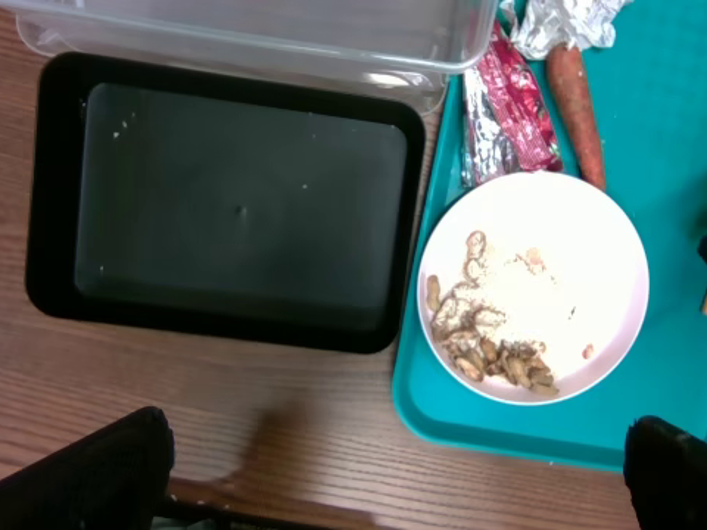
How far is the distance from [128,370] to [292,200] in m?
0.191

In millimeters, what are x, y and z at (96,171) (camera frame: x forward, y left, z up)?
(390, 198, 73)

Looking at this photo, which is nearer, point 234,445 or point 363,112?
point 363,112

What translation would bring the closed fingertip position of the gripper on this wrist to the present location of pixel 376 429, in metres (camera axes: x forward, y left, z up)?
(0.307, -0.011, -0.104)

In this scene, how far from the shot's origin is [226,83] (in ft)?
1.212

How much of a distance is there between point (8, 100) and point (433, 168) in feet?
1.072

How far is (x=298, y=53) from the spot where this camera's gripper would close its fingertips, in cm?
25.7

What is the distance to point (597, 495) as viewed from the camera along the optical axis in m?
0.402

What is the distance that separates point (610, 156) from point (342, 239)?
22.9cm

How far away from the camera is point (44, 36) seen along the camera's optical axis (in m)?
0.370

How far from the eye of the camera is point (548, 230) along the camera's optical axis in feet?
1.226

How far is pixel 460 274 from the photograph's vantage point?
1.244 ft

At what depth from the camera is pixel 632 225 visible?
354 millimetres

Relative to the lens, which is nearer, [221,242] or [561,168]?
[561,168]

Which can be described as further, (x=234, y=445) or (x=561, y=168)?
(x=234, y=445)

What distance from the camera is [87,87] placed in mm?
381

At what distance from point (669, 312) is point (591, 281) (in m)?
0.079

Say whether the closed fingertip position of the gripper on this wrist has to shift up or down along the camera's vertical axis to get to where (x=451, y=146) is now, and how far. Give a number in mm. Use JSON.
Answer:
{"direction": "up", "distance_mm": 127}

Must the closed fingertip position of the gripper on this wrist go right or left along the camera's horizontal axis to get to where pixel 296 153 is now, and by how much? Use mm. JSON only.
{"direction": "left", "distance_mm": 52}

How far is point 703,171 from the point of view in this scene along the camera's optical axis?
0.370 m

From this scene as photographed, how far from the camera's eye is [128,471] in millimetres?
85

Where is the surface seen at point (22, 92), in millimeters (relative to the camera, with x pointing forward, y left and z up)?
(385, 248, 131)

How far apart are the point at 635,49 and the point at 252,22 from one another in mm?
304

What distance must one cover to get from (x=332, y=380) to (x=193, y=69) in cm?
26.3

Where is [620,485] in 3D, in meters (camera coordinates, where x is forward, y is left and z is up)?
(0.401, -0.237, -0.196)
